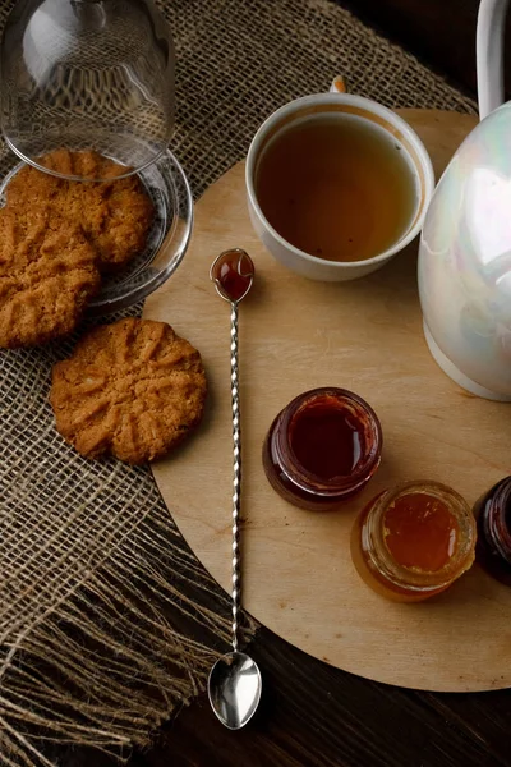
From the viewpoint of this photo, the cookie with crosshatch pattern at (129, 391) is 0.693 m away.
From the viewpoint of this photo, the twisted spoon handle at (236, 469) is 0.686 m away.
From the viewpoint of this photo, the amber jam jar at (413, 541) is 0.672 m away.
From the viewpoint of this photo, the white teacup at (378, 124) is 0.699 m away.
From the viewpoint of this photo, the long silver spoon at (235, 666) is 0.685 m away.
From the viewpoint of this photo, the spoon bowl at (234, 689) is 0.685 m away.
